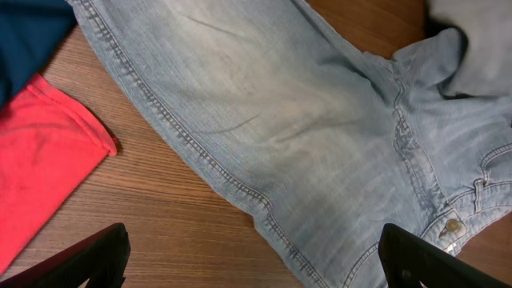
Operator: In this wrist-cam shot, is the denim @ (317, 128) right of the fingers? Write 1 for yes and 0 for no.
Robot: 1
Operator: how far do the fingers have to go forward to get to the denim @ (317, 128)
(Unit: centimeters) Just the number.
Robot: 20.8
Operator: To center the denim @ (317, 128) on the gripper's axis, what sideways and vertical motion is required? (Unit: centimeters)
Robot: 7.0 right and 4.3 down
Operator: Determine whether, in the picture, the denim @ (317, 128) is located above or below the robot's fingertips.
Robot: above
